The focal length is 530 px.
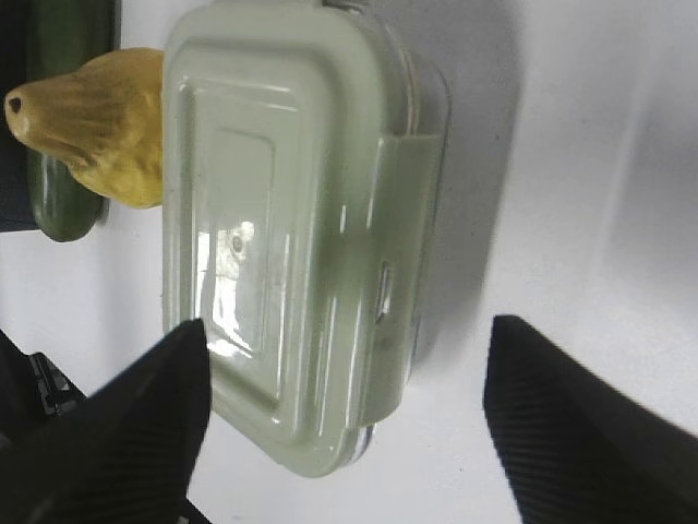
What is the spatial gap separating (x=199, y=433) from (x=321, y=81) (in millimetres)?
86

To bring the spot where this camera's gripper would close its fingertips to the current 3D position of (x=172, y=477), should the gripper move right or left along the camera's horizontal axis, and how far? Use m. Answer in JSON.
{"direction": "left", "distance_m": 0.032}

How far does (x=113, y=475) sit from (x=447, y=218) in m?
0.136

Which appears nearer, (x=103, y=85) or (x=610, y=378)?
(x=610, y=378)

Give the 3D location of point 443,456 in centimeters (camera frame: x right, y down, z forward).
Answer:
(3.5, 8.1, 20.3)

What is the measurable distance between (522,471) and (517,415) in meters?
0.010

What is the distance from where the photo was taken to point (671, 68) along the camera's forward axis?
136mm

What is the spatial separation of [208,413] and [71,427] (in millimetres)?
45

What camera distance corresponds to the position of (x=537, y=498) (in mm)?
95

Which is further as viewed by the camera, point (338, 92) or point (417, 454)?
point (417, 454)

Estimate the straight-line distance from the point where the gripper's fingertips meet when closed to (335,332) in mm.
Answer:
27

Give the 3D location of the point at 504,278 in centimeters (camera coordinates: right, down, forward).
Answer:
(5.0, 1.2, 17.5)

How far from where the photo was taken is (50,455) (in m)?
0.069

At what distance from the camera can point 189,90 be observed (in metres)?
0.171

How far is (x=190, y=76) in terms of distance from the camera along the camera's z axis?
169mm

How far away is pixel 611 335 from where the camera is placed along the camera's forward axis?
6.09 inches

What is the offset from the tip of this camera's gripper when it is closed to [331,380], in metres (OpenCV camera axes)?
(-0.005, 0.014, 0.031)

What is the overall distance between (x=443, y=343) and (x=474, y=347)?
1.3cm

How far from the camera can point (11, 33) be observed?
31.2 cm

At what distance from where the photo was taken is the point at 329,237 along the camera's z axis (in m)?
0.141

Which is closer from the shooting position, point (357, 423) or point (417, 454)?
point (357, 423)

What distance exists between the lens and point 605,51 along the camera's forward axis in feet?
0.476

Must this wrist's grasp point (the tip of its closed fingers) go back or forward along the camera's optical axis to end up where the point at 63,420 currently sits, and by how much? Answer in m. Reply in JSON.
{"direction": "back", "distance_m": 0.042}

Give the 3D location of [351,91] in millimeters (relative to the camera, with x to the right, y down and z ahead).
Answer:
(0, -37, 130)

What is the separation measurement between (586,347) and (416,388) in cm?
6.9
